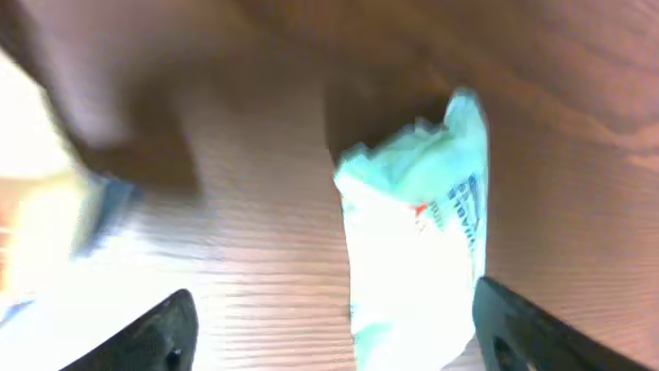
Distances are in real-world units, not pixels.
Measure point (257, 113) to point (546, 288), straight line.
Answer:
219 millimeters.
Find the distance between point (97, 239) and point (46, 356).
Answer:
46 millimeters.
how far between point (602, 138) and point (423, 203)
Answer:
164 millimeters.
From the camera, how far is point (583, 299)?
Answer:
252 millimeters.
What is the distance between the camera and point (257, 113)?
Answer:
127 millimeters.
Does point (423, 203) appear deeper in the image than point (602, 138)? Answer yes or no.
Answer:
No.
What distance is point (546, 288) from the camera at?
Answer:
229 millimeters.
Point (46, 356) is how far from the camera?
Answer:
118 millimeters.
